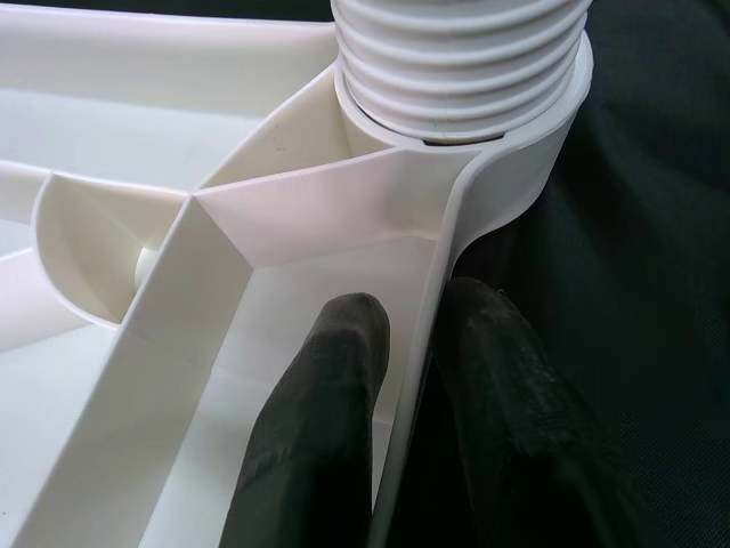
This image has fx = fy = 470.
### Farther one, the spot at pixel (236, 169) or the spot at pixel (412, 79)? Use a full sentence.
Between the spot at pixel (412, 79) and the spot at pixel (236, 169), the one that lies farther from the camera is the spot at pixel (236, 169).

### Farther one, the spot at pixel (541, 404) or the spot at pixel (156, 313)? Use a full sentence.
Between the spot at pixel (156, 313) and the spot at pixel (541, 404), the one that lies farther from the camera is the spot at pixel (156, 313).

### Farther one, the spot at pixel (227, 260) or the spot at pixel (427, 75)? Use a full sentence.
Between the spot at pixel (427, 75) and the spot at pixel (227, 260), the one that lies farther from the camera is the spot at pixel (227, 260).

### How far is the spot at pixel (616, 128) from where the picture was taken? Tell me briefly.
The spot at pixel (616, 128) sits 14.4 cm from the camera.

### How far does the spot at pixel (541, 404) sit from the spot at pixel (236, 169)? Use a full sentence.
The actual distance between the spot at pixel (236, 169) and the spot at pixel (541, 404) is close to 10.8 cm.

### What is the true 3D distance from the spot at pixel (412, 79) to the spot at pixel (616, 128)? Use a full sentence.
Going straight from the spot at pixel (412, 79) to the spot at pixel (616, 128) covers 8.5 cm.

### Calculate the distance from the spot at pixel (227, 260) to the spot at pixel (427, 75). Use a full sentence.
In the real scene, the spot at pixel (227, 260) and the spot at pixel (427, 75) are separated by 8.2 cm, point to point.

